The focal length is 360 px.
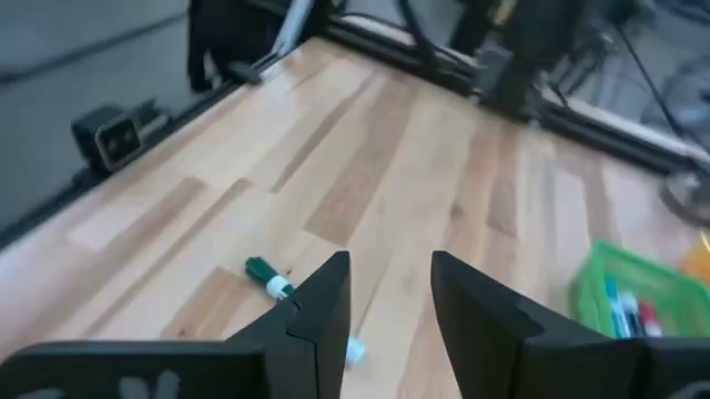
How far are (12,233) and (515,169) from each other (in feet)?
1.790

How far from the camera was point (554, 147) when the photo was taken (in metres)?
0.565

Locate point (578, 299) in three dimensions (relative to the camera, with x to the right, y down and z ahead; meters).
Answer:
(0.215, 0.096, 0.346)

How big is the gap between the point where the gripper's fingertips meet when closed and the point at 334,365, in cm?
4.0

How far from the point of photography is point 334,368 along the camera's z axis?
0.247 feet

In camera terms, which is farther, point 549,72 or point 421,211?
point 549,72

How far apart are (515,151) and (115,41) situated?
2.145m

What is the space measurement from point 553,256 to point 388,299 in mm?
211

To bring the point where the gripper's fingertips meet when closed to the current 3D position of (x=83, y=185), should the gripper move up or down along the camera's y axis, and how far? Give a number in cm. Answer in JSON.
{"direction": "up", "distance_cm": 3.3}

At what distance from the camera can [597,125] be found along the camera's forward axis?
2.030ft

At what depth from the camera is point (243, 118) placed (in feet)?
1.450

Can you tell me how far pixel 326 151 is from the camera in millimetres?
435

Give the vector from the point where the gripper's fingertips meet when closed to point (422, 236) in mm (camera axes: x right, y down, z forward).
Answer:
(58, 19, 268)

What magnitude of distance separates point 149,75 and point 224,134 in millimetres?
1663

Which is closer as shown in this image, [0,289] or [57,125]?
[0,289]

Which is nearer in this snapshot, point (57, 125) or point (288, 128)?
point (288, 128)

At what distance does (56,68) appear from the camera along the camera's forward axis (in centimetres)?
160.9

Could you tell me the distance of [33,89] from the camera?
4.872ft

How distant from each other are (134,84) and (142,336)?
1783mm

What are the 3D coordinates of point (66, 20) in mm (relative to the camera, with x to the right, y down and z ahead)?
(-1539, -957, 1889)

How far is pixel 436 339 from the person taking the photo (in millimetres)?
302

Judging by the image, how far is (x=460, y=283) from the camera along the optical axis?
8.2cm

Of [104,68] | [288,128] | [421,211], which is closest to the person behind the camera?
[421,211]

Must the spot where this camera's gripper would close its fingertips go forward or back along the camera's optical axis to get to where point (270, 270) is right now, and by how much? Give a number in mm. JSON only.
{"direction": "forward", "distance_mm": 193}

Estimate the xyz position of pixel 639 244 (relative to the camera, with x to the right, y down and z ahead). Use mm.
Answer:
(358, 55, 450)

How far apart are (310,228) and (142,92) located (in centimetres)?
168.0

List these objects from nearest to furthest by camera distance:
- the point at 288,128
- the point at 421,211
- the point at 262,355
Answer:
1. the point at 262,355
2. the point at 421,211
3. the point at 288,128
